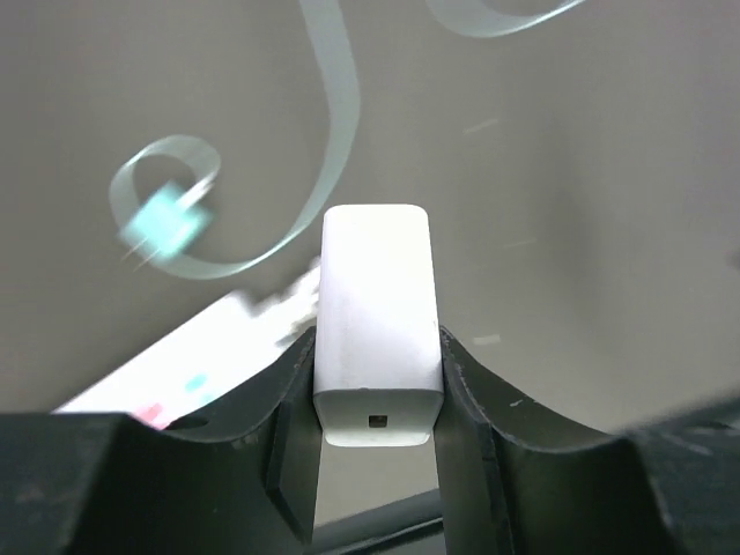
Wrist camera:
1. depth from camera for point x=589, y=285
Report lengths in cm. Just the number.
40.8
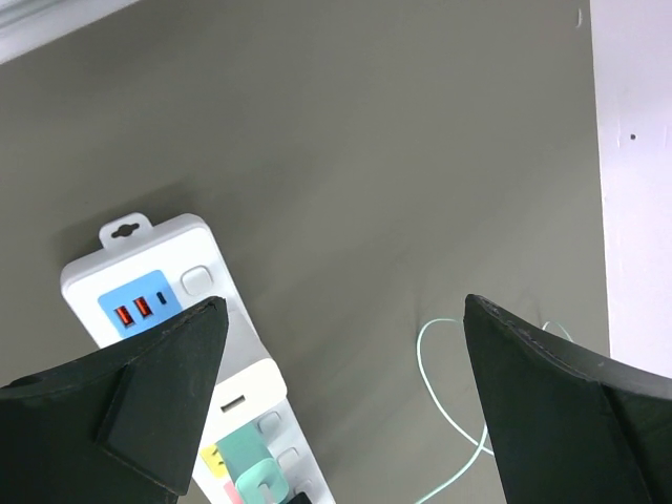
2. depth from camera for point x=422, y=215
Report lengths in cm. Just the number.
35.6
